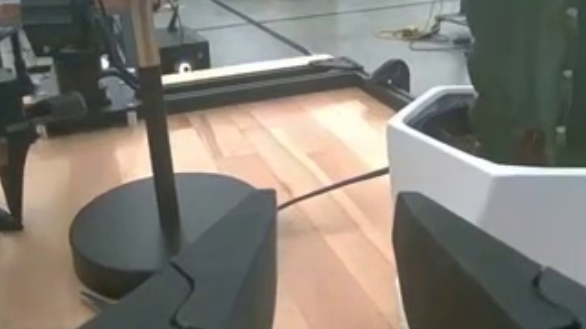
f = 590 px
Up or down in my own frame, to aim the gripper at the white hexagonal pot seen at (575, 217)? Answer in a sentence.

To aim directly at the white hexagonal pot seen at (575, 217), the end effector must shift, in its own frame, down.

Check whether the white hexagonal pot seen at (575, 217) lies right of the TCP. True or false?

True

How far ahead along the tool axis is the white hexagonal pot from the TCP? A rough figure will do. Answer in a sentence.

The forward offset of the white hexagonal pot from the gripper's fingertips along the gripper's pointing direction is 128 millimetres.

